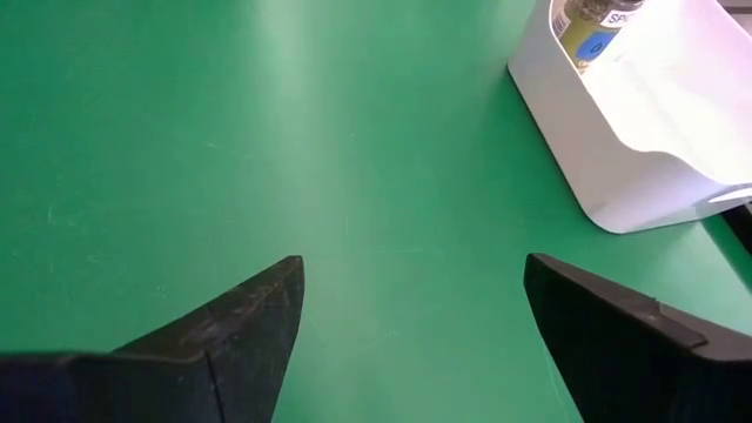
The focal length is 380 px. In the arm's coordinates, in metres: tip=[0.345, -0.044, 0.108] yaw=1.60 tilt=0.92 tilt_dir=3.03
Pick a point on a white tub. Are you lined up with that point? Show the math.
White tub: at (635, 131)
Where the gripper would land, going straight down: (358, 353)
Error right in the image ≈ 0.234 m
Error up in the image ≈ 0.187 m
Image right, in the arm's axes = (cos(yaw), sin(yaw)) = (cos(1.60), sin(1.60)) = (-0.029, 1.000)
Image up, in the arm's axes = (-sin(yaw), cos(yaw)) = (-1.000, -0.029)
Move = error right · image right + error up · image up = 0.234 · (-0.029, 1.000) + 0.187 · (-1.000, -0.029) = (-0.194, 0.229) m
New position = tip + move = (0.345, -0.044) + (-0.194, 0.229) = (0.151, 0.185) m
Distance to move = √((-0.194)² + 0.229²) = 0.300 m
Lined up (within 0.02 m)? 0.300 ≥ 0.02, so no
